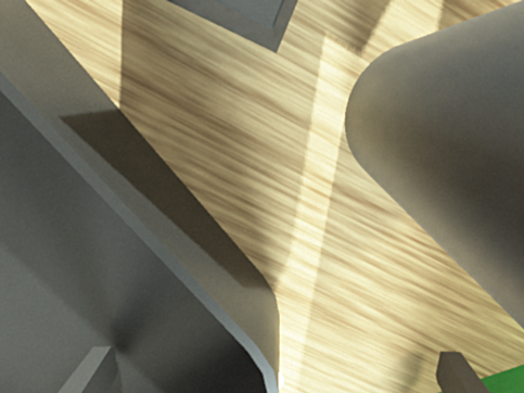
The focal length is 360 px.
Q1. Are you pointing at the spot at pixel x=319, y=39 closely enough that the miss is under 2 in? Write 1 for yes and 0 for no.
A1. 0

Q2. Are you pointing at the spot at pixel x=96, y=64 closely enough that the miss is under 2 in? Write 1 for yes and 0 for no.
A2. 0

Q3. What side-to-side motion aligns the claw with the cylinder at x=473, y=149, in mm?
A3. Best guess: 18 mm right.

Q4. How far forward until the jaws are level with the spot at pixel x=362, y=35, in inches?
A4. It's 0.3 in.

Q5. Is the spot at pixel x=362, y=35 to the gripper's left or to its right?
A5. Pretty sure it's right.

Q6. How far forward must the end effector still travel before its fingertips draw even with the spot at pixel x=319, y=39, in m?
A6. 0.009 m ahead.

